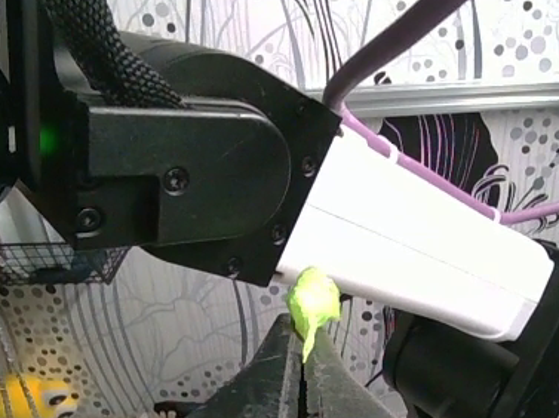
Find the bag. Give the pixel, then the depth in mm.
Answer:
(312, 301), 133 mm

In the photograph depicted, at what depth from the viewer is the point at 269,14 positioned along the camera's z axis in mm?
649

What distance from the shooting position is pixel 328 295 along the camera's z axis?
13.8 centimetres

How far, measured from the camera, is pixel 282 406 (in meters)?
0.087

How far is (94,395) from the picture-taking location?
2.961 ft

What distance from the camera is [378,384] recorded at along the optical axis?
33.28 inches

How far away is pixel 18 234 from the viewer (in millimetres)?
606

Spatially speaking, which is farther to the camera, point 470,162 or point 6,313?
point 6,313

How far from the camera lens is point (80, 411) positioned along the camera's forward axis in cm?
91.7

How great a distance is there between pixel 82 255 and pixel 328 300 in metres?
0.559

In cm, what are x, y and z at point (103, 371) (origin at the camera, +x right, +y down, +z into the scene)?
(-27.2, 25.1, 88.0)

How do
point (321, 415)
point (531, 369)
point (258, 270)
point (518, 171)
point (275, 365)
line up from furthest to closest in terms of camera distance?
1. point (518, 171)
2. point (531, 369)
3. point (258, 270)
4. point (275, 365)
5. point (321, 415)

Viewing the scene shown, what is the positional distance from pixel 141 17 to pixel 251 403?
0.641 m

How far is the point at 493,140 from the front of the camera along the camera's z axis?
683 mm

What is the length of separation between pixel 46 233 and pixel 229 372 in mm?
371

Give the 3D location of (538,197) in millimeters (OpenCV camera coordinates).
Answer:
(325, -14, 708)

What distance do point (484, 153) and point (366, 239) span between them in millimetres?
525

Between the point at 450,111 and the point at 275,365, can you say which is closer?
the point at 275,365
